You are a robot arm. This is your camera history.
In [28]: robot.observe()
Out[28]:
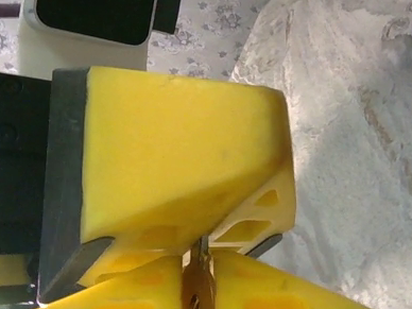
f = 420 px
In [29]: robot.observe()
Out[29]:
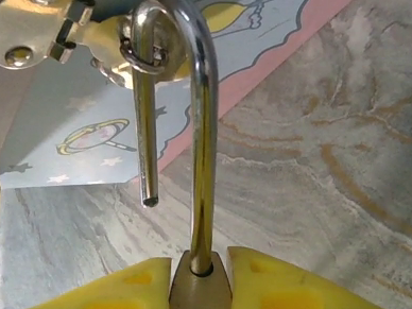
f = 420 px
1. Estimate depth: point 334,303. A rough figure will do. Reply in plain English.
Point 334,303 is at a depth of 7 cm.
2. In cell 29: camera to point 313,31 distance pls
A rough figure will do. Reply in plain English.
In camera coordinates, point 313,31 has a depth of 10 cm.
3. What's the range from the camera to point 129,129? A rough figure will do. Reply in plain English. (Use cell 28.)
Relative to the camera, point 129,129 sits at a depth of 7 cm.
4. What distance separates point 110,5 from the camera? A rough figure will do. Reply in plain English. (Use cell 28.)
The z-distance from the camera to point 110,5 is 13 cm.
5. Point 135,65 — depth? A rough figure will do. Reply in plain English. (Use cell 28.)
The camera sees point 135,65 at a depth of 14 cm.
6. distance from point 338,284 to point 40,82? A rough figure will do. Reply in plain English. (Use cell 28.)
The straight-line distance between point 338,284 and point 40,82 is 28 cm.
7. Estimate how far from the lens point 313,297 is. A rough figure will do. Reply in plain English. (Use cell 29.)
Looking through the camera, point 313,297 is about 7 cm away.
